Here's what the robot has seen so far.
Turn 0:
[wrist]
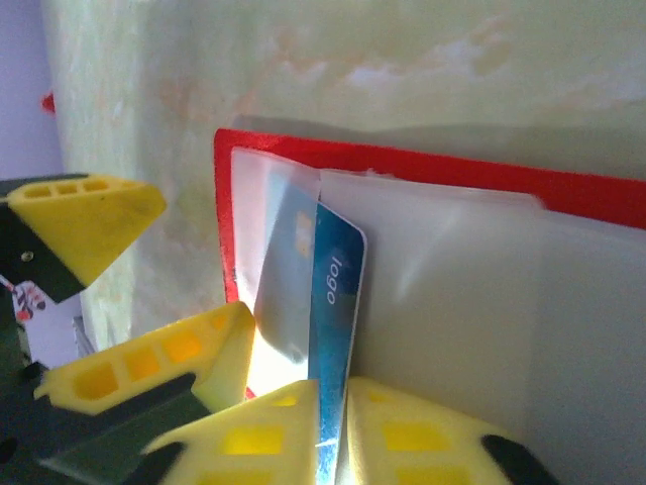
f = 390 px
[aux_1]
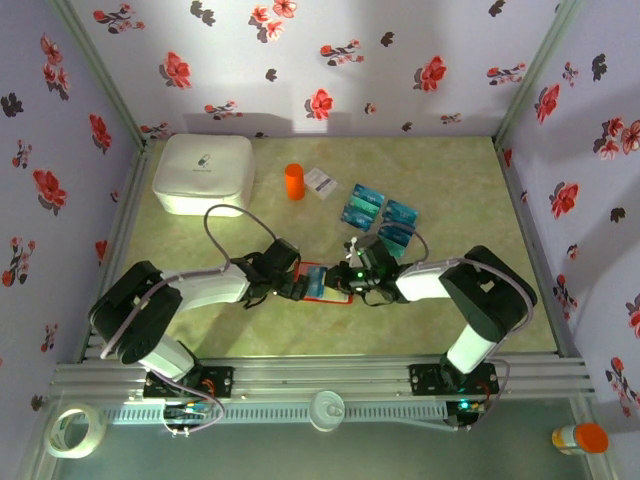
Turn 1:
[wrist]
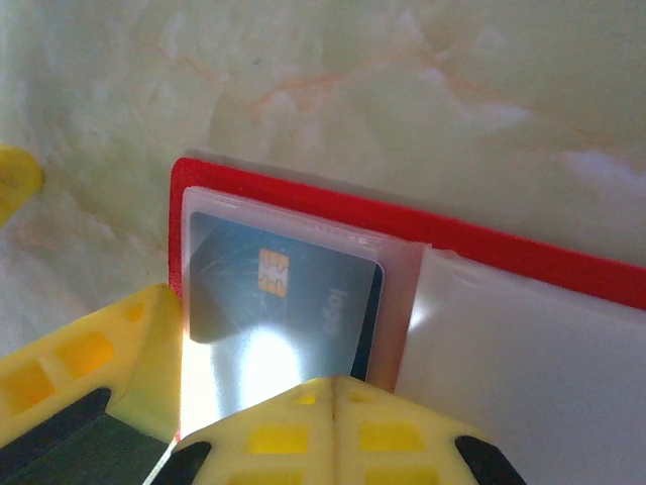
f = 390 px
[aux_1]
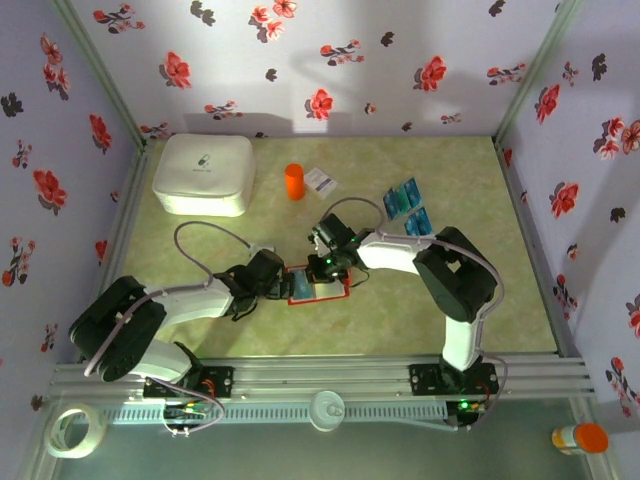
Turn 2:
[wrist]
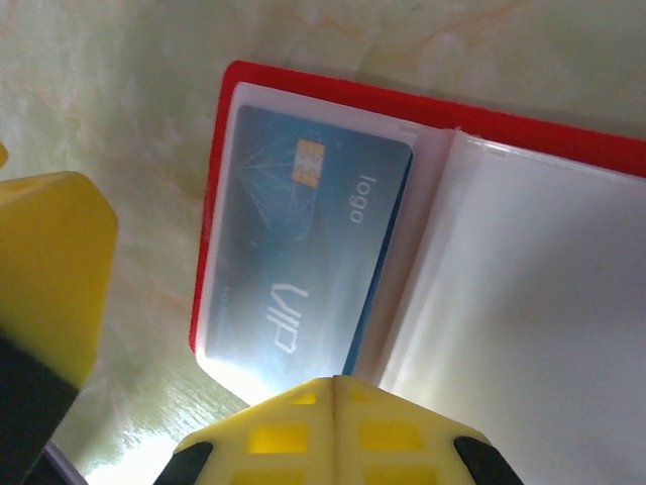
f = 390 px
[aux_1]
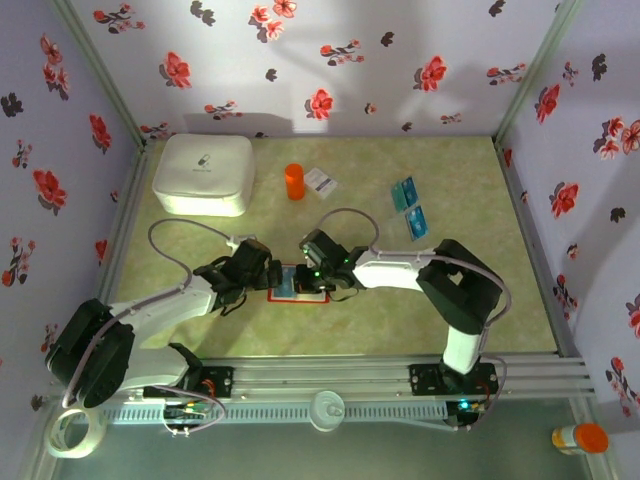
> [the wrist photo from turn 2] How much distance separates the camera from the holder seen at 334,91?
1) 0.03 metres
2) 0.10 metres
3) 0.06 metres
2
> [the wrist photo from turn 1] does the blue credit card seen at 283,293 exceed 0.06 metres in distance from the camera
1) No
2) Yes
2
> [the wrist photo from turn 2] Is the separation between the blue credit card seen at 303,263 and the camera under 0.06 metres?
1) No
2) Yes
1
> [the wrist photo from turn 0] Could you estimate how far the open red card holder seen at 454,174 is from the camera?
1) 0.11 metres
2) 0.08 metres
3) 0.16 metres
2
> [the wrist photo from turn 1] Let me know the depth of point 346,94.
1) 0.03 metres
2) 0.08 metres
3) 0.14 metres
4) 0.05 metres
2
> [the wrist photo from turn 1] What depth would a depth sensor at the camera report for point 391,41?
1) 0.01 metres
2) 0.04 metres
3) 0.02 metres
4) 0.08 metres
4
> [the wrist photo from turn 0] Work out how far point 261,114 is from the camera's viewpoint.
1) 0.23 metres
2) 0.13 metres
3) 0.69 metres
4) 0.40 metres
2
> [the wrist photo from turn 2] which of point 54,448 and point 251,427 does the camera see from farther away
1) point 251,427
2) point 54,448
2
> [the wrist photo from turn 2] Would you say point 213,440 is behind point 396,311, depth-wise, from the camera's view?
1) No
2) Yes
1
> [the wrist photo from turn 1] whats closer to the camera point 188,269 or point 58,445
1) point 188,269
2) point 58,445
2
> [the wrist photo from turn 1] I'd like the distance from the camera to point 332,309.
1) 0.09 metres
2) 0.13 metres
1
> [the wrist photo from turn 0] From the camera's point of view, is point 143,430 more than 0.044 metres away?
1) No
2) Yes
2
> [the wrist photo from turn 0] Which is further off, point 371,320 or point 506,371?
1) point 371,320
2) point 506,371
1
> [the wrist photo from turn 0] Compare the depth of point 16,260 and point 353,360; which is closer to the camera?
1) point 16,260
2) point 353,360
2
